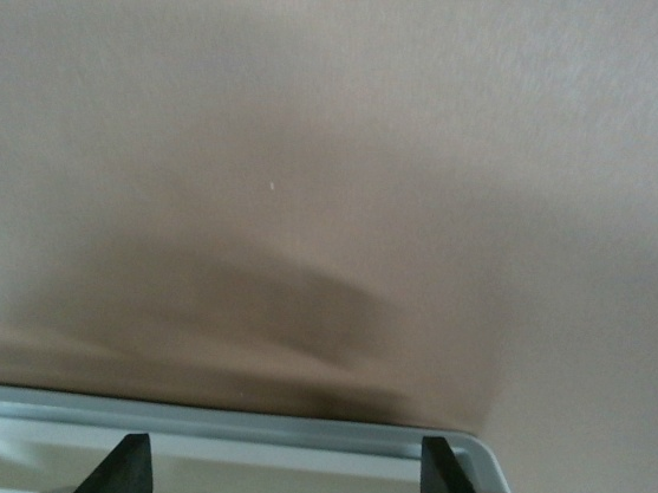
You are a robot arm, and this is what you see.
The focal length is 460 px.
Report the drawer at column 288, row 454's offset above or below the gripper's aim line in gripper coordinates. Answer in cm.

down: 2.1 cm

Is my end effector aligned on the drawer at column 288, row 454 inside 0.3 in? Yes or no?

no

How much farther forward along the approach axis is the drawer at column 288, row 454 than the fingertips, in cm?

5.1 cm

